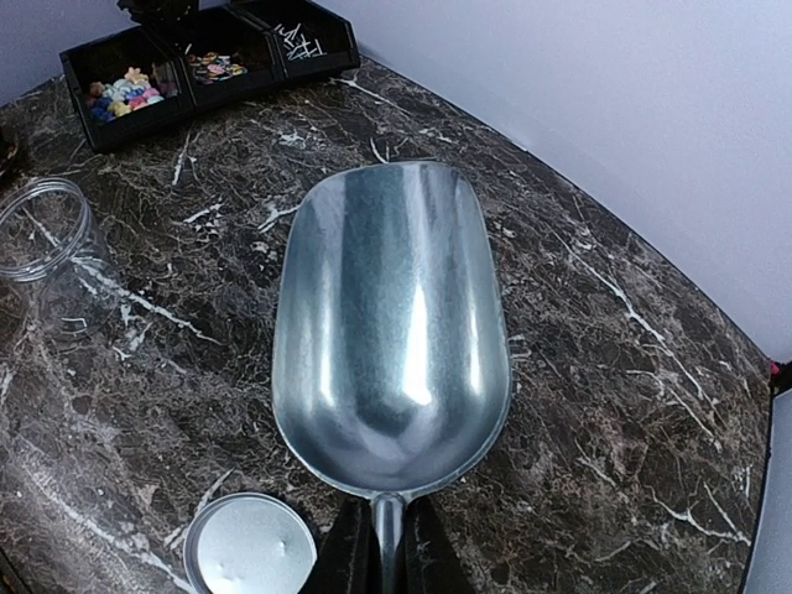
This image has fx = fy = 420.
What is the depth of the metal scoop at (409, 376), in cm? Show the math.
Real size: about 5.9 cm
Endpoints: (272, 387), (509, 369)
Apparent size = sqrt((509 - 272)^2 + (387 - 369)^2) = 238 px
Distance from the camera = focal length * real size / apparent size = 420 * 5.9 / 238 = 10.4 cm
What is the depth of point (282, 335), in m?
0.105
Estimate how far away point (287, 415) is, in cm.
9.5
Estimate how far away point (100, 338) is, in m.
0.283
